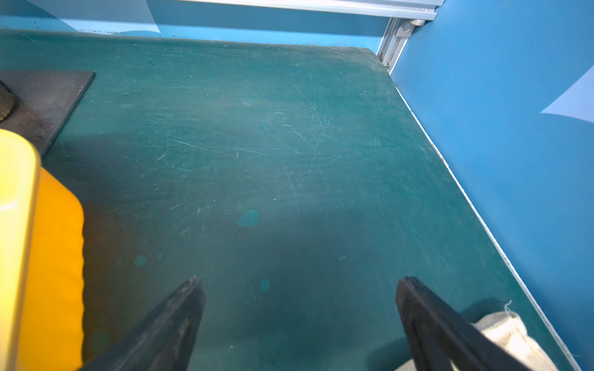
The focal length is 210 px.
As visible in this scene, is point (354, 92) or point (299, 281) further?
point (354, 92)

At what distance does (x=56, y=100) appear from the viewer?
0.234 metres

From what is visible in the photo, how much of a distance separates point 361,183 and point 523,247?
0.596 feet

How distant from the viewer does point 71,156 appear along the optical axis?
199 millimetres

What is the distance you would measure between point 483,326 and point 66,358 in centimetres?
26.2

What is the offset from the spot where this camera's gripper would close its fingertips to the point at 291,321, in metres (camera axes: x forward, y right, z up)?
(0.055, -0.004, -0.048)

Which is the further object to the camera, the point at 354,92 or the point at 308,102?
the point at 354,92

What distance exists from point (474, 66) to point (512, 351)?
0.291 metres

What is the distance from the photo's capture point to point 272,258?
172 millimetres

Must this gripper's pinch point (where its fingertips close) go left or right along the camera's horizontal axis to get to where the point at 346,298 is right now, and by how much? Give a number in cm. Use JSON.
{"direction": "right", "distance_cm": 3.8}

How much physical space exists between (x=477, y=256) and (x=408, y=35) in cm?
36.1

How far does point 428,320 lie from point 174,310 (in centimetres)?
9.3

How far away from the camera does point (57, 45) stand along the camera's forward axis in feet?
0.953

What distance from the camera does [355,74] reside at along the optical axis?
1.138ft

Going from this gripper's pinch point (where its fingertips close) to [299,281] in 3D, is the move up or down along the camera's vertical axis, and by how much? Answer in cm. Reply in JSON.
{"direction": "down", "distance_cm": 2.8}

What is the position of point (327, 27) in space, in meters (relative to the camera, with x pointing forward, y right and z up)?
(0.377, 0.055, 0.249)

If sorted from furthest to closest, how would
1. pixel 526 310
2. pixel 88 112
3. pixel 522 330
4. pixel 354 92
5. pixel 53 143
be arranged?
pixel 354 92, pixel 88 112, pixel 53 143, pixel 526 310, pixel 522 330

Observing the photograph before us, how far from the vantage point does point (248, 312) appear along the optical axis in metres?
0.150

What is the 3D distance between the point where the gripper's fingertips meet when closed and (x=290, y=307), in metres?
0.073

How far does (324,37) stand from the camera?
0.389 metres

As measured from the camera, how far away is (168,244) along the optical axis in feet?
0.549

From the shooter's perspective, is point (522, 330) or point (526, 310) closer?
point (522, 330)

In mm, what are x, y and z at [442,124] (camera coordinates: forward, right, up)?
(317, 223, 71)

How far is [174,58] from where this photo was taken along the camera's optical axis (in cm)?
30.7

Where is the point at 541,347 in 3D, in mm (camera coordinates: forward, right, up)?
(146, 171, -114)

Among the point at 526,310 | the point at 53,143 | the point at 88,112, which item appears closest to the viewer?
the point at 526,310

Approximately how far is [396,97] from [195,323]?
35.2cm
